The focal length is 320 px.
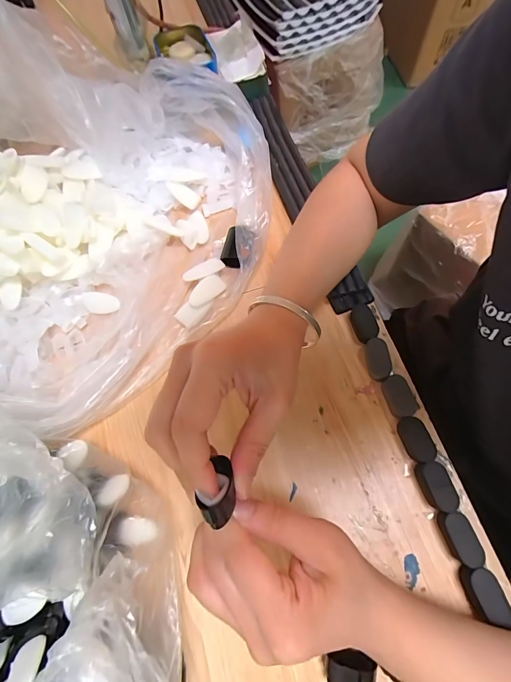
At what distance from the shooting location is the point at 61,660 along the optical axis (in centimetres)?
14.9

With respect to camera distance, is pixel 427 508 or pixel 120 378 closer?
pixel 427 508

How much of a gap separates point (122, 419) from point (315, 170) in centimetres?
136.0

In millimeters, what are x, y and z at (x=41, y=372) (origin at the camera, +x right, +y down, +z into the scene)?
(-214, 32, 321)

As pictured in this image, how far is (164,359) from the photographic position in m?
0.330

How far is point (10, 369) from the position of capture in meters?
0.318

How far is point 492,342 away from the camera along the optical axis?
23.7cm

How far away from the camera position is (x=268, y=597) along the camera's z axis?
153 millimetres

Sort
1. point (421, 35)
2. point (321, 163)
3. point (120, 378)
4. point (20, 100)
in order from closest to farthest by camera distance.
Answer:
point (120, 378), point (20, 100), point (321, 163), point (421, 35)

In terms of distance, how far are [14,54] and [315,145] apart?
108.6 centimetres

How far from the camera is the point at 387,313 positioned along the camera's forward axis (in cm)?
102.1

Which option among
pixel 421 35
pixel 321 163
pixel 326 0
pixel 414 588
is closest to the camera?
pixel 414 588

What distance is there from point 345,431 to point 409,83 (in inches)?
78.42

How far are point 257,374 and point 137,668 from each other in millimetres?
156

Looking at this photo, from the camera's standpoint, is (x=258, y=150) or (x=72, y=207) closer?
(x=72, y=207)

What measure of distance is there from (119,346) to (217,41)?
441 mm

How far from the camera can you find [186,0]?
1.712ft

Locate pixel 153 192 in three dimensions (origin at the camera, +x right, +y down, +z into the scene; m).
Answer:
(-0.126, -0.184, 0.396)

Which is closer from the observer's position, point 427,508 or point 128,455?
point 427,508

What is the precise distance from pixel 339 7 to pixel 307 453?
1335mm

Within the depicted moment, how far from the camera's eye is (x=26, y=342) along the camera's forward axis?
32.7cm

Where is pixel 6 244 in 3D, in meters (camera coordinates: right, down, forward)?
(-0.246, -0.095, 0.317)

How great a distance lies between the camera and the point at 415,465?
275mm
